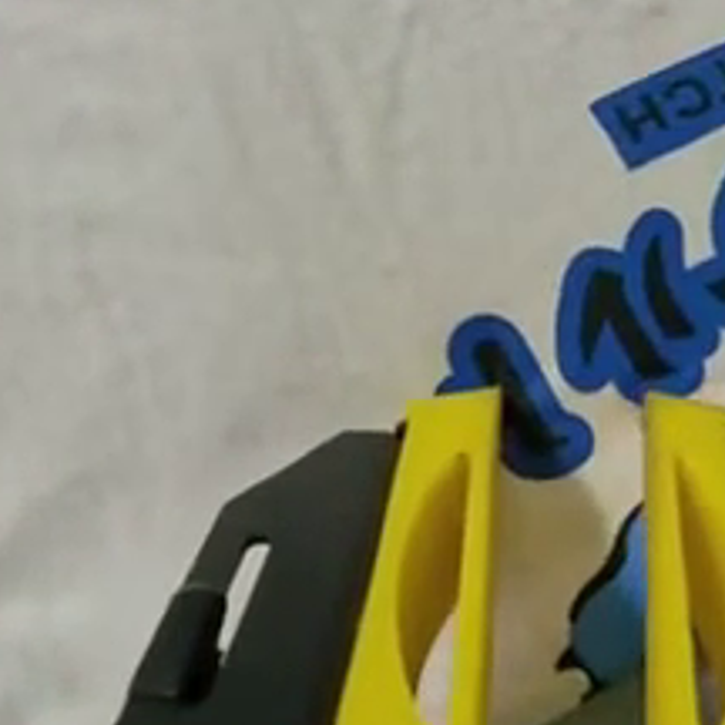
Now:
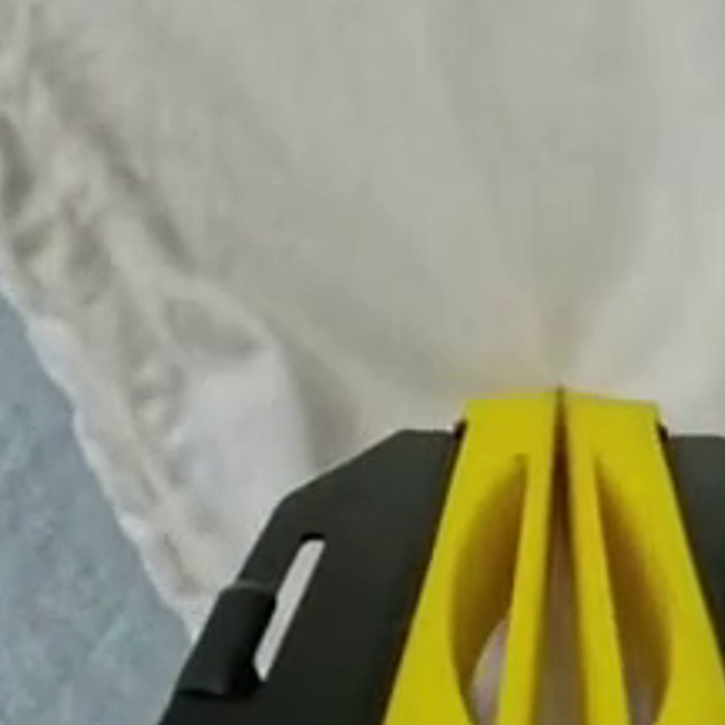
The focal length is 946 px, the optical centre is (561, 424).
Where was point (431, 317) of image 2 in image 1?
out of view
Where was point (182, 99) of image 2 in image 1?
out of view
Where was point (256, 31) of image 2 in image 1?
out of view
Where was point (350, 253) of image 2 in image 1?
out of view
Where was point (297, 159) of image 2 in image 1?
out of view
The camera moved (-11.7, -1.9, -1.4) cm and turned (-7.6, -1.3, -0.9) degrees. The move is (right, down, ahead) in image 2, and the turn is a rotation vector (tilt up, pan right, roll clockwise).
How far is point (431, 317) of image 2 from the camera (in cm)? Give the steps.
Same point in image 1: out of view, so can't triangulate
Depth by eye ≈ 20.0 cm
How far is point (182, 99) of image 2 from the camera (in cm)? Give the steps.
Same point in image 1: out of view, so can't triangulate
Depth by eye ≈ 19.3 cm
